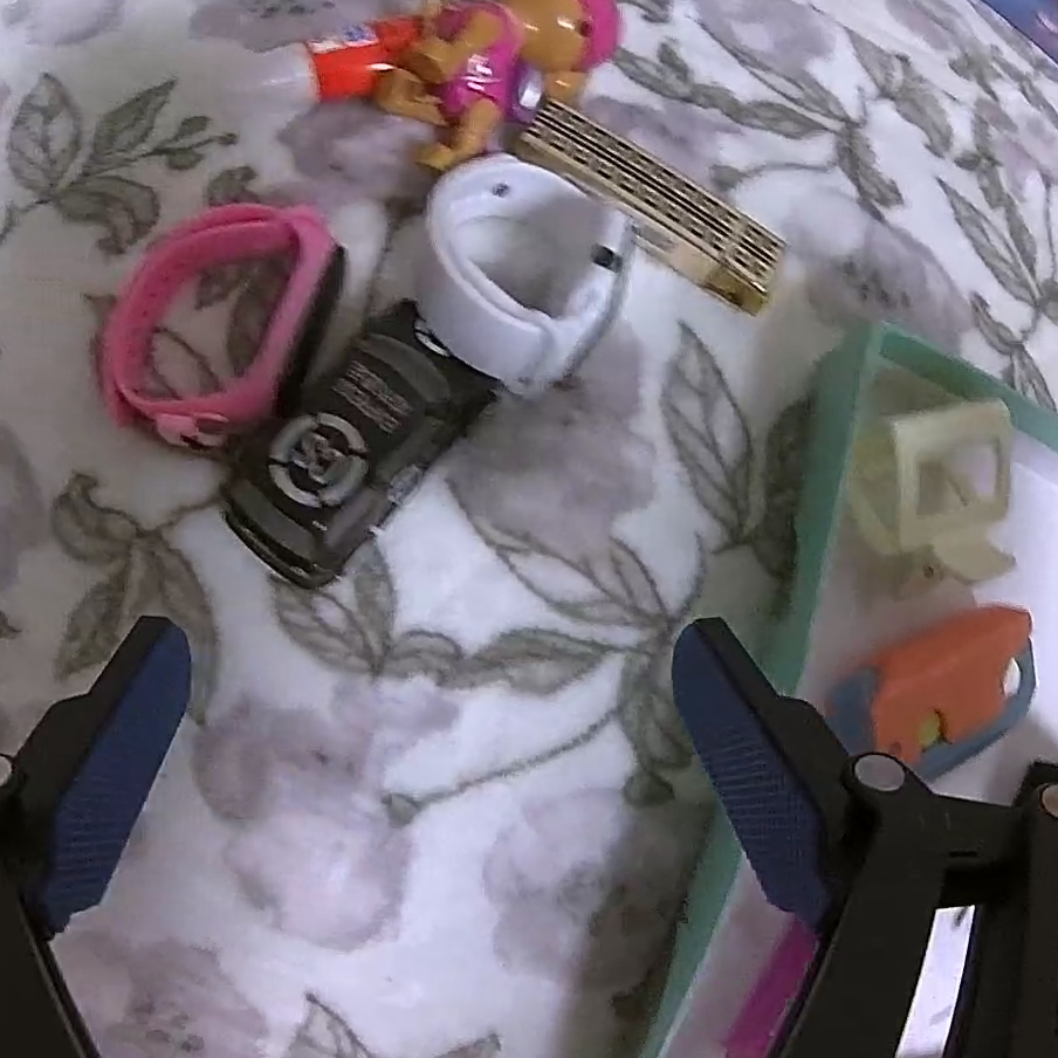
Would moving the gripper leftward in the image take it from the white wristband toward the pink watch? Yes.
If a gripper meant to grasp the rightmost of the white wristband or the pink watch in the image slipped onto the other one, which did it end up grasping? The pink watch.
